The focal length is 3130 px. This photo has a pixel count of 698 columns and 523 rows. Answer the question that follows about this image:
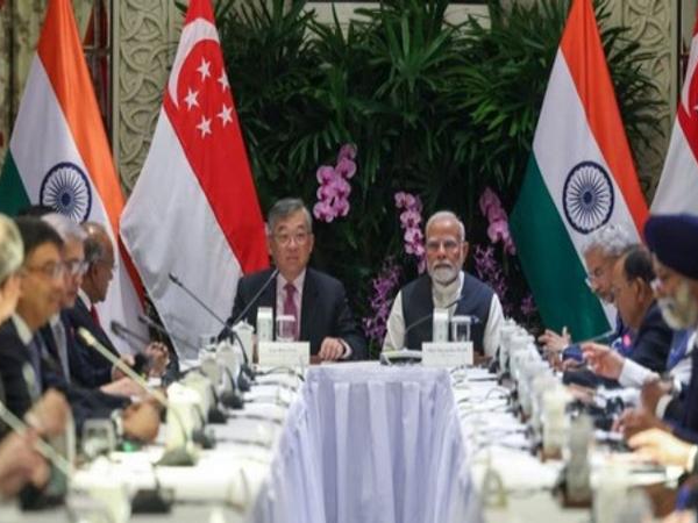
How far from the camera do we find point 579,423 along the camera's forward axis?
24.2 ft

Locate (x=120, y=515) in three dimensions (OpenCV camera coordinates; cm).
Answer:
(-48, 53, 659)

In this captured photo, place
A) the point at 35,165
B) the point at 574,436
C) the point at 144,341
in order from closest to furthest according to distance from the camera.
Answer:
the point at 574,436 < the point at 144,341 < the point at 35,165

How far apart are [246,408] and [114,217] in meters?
5.17

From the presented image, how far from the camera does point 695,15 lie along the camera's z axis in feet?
55.0

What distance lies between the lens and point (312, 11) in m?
16.6

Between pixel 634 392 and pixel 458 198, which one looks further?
pixel 458 198

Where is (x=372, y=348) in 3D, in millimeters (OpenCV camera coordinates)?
(121, 439, 15875)

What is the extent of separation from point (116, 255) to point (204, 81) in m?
1.04

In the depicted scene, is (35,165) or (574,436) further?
(35,165)

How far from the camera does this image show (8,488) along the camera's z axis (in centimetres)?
639

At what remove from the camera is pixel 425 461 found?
38.7 feet

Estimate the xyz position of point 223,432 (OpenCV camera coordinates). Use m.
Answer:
(-0.37, 0.51, 9.30)

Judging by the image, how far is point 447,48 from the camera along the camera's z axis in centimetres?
1625

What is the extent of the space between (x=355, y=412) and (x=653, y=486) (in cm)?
455

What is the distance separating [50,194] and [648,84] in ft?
11.0

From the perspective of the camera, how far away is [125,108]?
1665cm

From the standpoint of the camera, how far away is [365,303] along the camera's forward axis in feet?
52.3

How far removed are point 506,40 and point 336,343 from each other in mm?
3587

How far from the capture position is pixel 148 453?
28.1 feet

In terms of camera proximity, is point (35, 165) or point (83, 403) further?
point (35, 165)

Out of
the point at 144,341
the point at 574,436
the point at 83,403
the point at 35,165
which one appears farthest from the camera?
the point at 35,165

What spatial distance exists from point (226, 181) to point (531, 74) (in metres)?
1.76
